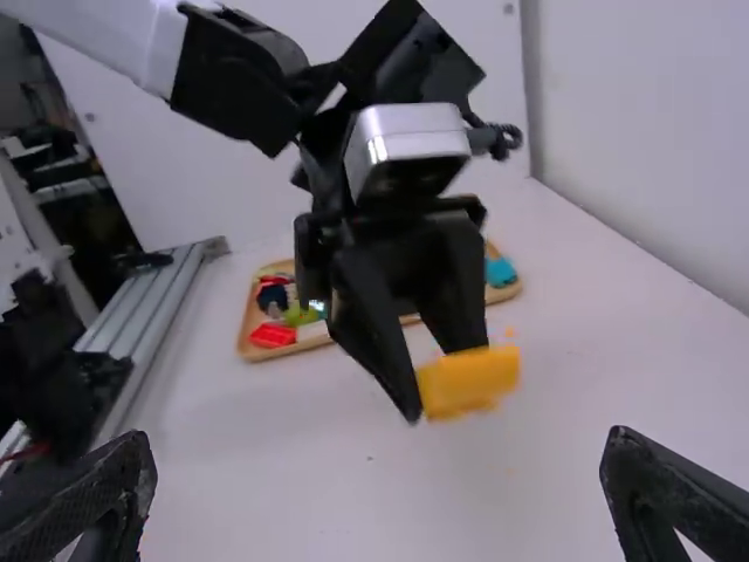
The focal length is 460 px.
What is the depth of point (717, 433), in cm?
36.0
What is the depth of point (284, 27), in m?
0.74
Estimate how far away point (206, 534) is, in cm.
37.7
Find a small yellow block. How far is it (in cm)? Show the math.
Pixel: (466, 381)
Opposite edges: (421, 392), (519, 371)
Size in the image = √((519 - 421)² + (392 - 371)²) = 100 px
Physical size ≈ 3.7 cm
Distance = focal length · physical size / size in the image = 460 · 3.7 / 100 = 17.0 cm
